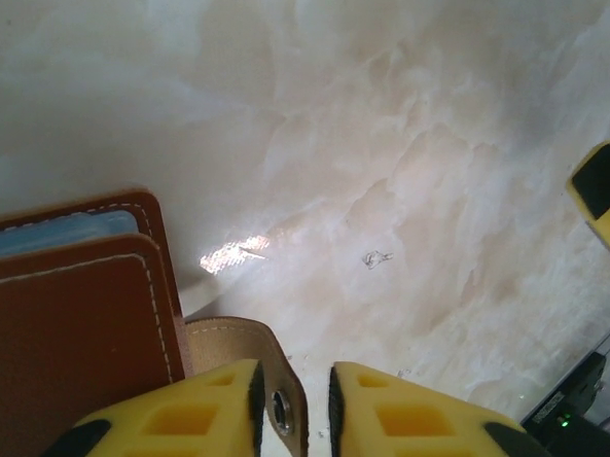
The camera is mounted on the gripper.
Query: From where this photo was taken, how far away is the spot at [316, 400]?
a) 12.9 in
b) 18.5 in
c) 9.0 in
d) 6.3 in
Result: d
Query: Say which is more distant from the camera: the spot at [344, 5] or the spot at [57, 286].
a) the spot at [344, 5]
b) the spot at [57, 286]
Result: a
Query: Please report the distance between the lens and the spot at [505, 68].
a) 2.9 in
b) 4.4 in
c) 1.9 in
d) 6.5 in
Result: d
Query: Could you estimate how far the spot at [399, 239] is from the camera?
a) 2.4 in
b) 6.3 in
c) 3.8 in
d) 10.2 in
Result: b
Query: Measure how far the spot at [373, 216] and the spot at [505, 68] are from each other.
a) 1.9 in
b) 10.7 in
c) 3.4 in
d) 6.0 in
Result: c
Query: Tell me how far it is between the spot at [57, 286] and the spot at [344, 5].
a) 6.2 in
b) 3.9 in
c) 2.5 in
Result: b
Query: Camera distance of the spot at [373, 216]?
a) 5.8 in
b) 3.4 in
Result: a
